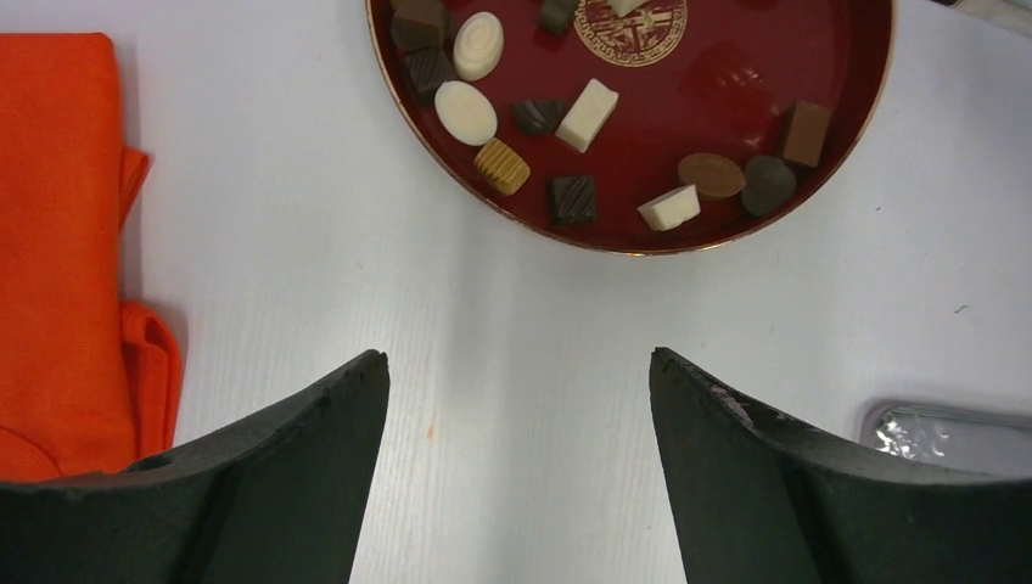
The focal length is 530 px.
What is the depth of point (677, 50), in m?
0.32
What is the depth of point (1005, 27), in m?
0.34
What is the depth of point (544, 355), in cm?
30.3
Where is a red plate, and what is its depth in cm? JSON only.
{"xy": [711, 63], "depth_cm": 31.6}
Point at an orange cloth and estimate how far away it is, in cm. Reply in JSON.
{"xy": [91, 364], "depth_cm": 26.5}
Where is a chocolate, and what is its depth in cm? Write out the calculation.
Pixel: (571, 189)
Opposite edges: (549, 201), (596, 199)
Size in pixels = sqrt((596 - 549)**2 + (201 - 199)**2) = 47 px
Real size ~ 2.6 cm
Depth = focal length * real size / size in pixels = 530 * 2.6 / 47 = 29.3 cm
